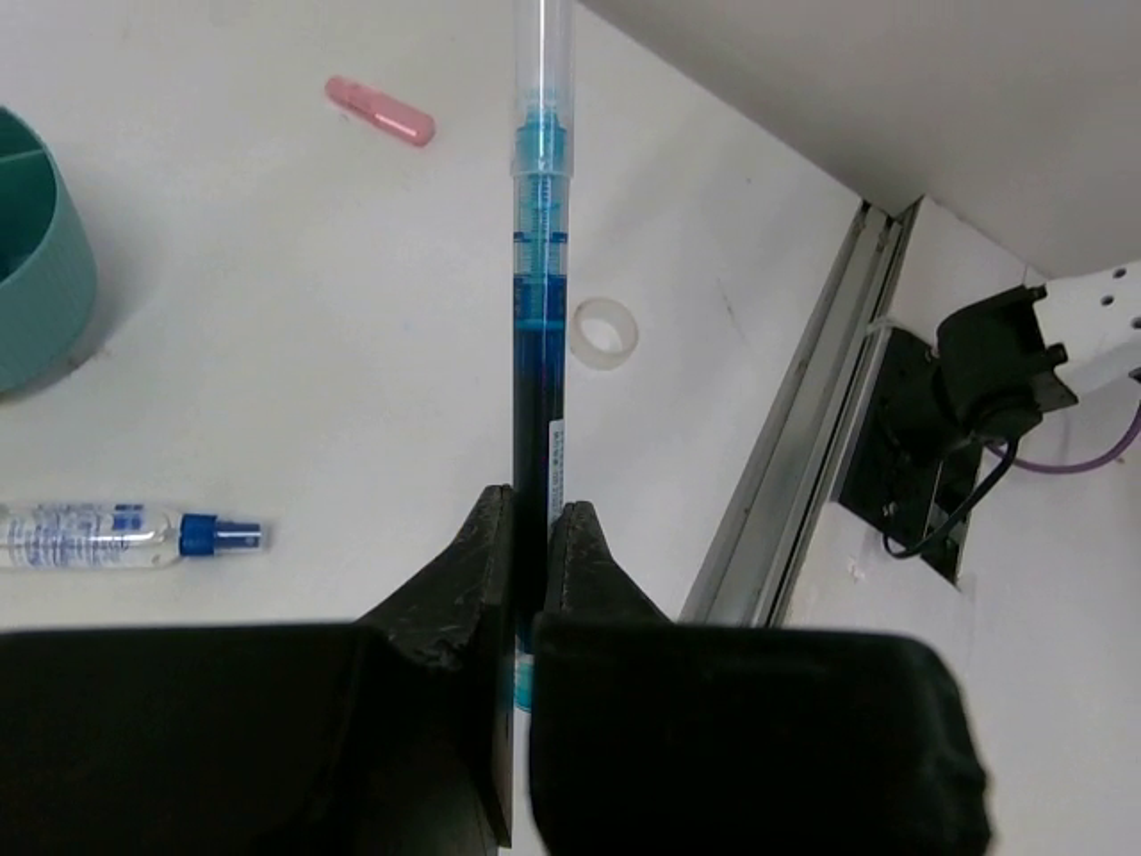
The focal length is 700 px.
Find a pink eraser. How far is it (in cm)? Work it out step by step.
Location: (377, 111)
Opposite edges: (326, 83), (433, 136)
Size in pixels = sqrt((433 - 326)^2 + (136 - 83)^2) = 119 px
Real size ≈ 9.0 cm
Distance from the camera = focal length * real size / size in pixels = 700 * 9.0 / 119 = 52.9 cm
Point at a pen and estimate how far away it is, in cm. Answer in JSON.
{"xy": [535, 268], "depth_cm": 12.1}
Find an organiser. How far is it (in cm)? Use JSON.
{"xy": [40, 286], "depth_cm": 33.5}
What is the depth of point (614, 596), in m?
0.090
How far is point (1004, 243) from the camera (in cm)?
71.9
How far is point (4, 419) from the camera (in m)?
0.376
